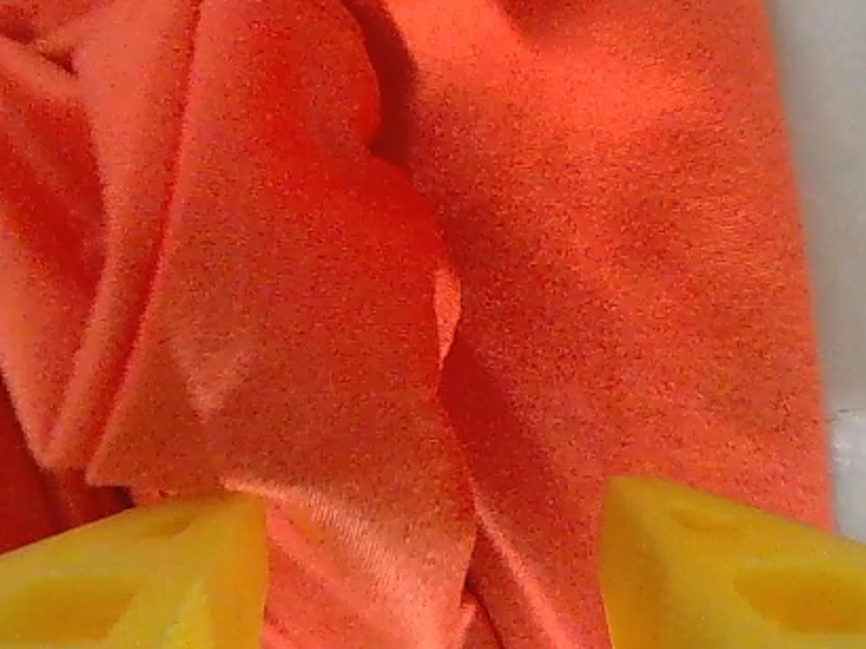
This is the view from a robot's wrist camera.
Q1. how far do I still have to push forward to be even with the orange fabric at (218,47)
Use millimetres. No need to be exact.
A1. Only counting the approach direction, the orange fabric is forward of the fingertip plane by 27 mm.

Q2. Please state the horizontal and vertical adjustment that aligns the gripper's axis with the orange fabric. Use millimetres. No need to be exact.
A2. For a straight-on approach to the orange fabric, shift the end effector 25 mm left and 46 mm up.

